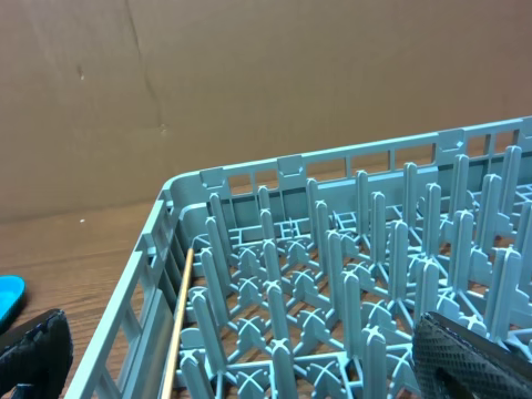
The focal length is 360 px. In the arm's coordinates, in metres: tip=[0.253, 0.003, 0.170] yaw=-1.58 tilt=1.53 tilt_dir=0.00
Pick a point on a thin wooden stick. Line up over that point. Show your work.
Thin wooden stick: pixel (173, 353)
Going straight down, the gripper lands: below the picture
Gap right in the picture ≈ -0.084 m
Gap up in the picture ≈ 0.136 m
Picture right, in the arm's axes = (cos(yaw), sin(yaw)) = (cos(-1.58), sin(-1.58)) = (-0.009, -1.000)
Picture up, in the arm's axes = (-sin(yaw), cos(yaw)) = (1.000, -0.009)
Move = gap right · picture right + gap up · picture up = -0.084 · (-0.009, -1.000) + 0.136 · (1.000, -0.009) = (0.137, 0.083) m
New position = tip + move = (0.253, 0.003) + (0.137, 0.083) = (0.390, 0.086) m
Distance to move = √(0.137² + 0.083²) = 0.160 m
Lined up already (within 0.02 m)? 0.160 ≥ 0.02, so no
